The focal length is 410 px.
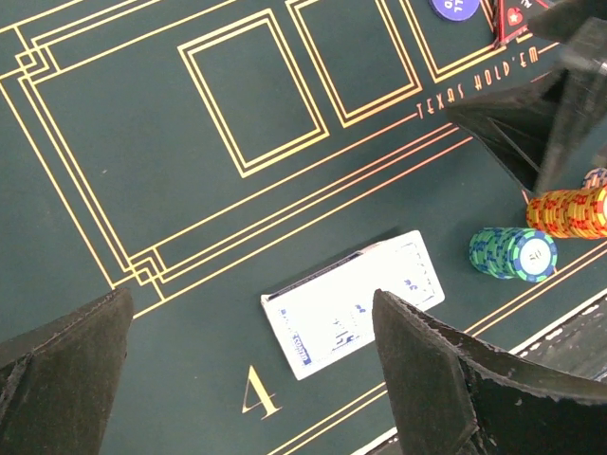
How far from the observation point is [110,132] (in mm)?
284

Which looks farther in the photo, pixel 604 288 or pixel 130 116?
pixel 604 288

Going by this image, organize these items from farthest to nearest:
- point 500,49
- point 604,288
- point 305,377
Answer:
point 604,288 > point 500,49 > point 305,377

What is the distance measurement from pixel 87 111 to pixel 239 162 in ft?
0.374

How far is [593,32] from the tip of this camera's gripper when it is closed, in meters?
0.162

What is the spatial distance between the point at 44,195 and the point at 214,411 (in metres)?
0.205

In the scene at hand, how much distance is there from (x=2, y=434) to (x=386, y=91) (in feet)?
1.093

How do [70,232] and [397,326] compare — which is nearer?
[397,326]

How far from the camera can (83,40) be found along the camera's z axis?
277mm

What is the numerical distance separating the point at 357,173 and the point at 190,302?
0.167 meters

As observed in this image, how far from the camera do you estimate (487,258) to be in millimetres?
345

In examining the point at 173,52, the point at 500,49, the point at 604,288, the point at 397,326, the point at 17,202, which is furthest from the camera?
the point at 604,288

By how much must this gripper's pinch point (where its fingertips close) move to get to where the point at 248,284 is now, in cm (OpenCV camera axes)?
(-2.4, 1.9, 16.8)

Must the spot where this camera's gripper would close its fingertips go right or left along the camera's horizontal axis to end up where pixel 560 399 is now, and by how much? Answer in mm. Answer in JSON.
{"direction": "right", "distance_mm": 54}

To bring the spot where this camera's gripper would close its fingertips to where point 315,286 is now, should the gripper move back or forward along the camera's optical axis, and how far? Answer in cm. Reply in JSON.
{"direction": "forward", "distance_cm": 16.5}

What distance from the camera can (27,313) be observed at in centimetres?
27.2

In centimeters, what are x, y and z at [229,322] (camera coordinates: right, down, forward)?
(-5.8, 7.4, 31.1)

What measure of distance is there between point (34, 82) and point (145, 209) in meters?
0.115

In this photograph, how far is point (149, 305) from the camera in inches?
11.60

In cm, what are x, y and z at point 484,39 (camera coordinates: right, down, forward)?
(15.6, -16.3, 36.5)

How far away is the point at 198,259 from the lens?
30.4 centimetres

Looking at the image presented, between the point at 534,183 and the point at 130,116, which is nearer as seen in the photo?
the point at 534,183

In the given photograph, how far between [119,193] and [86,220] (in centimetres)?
3.0

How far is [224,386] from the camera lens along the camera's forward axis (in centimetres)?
31.2

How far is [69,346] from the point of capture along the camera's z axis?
3.75 inches

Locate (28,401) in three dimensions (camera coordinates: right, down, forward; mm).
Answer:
(-56, 36, 78)

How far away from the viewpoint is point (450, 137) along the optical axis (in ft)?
1.177
